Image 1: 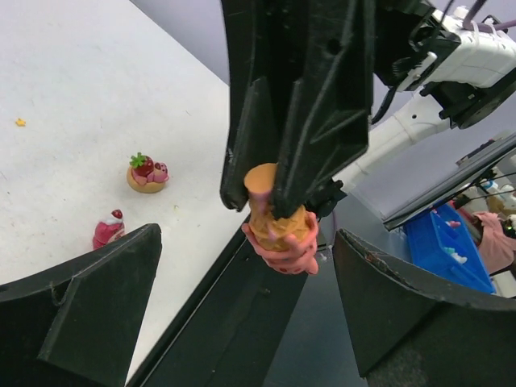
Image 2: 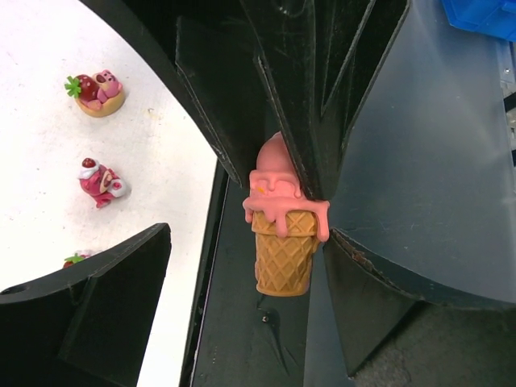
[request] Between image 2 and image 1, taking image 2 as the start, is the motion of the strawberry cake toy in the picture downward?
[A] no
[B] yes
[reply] B
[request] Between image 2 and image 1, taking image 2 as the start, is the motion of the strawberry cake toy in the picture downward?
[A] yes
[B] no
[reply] A
